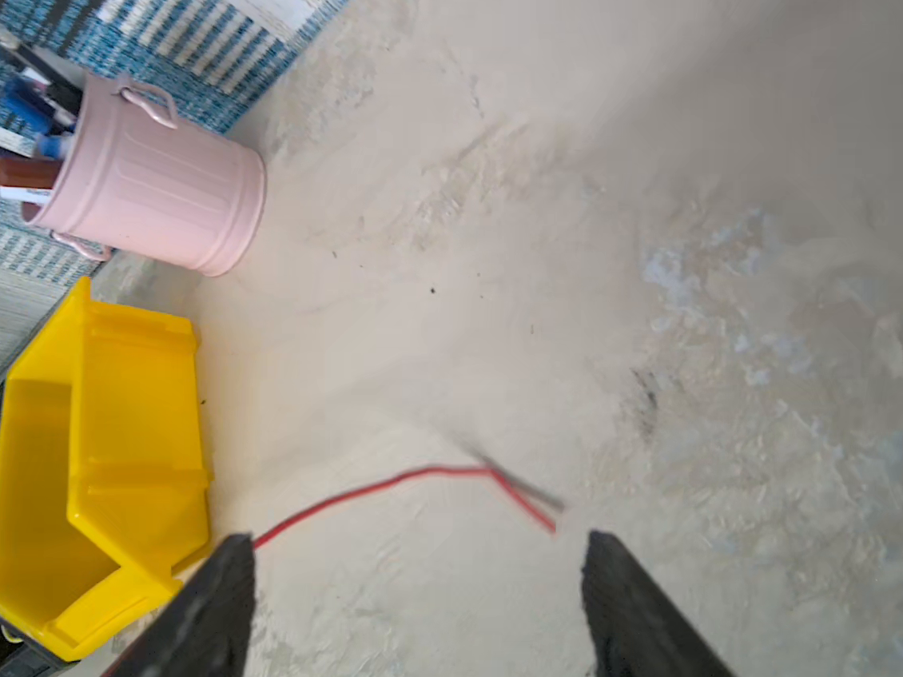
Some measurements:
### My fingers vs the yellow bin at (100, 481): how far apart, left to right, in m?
Left: 0.160 m.

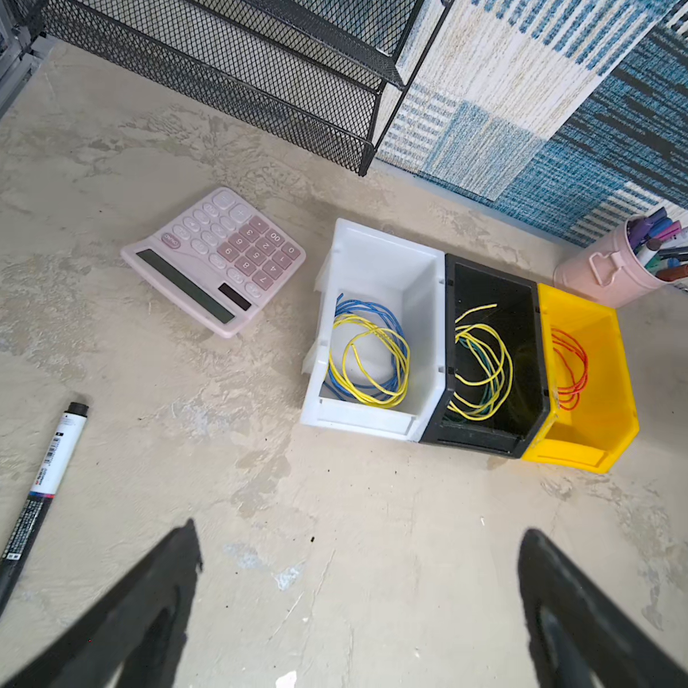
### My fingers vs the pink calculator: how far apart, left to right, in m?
Left: 0.131 m.

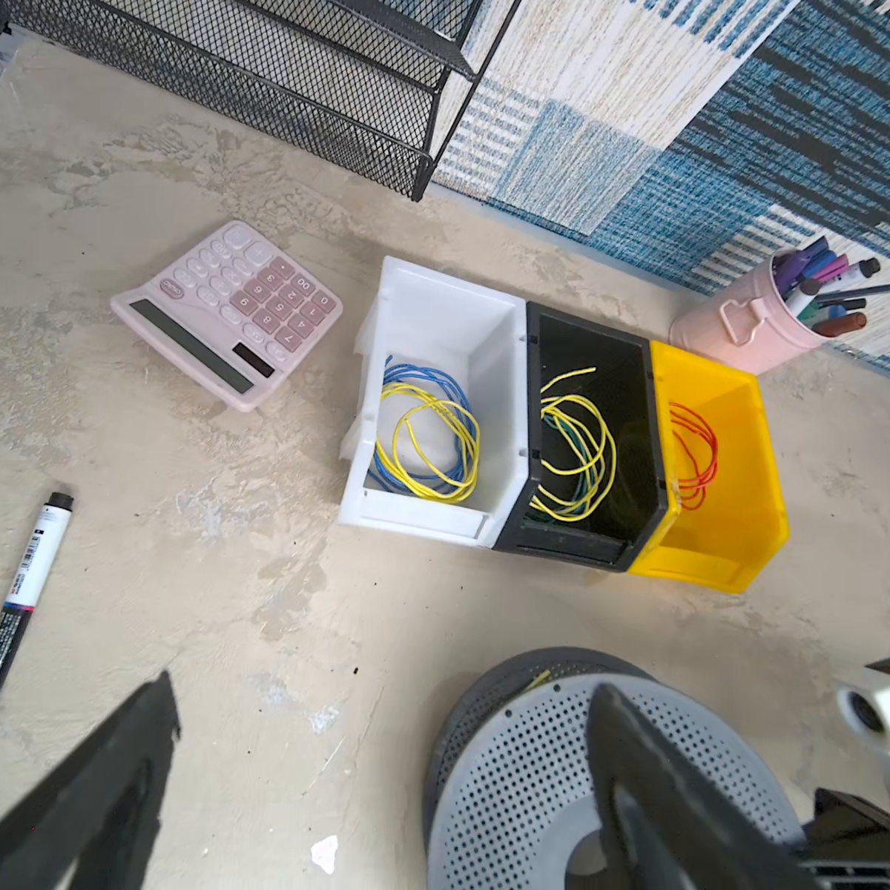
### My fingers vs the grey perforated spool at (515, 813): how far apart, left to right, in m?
Right: 0.074 m.

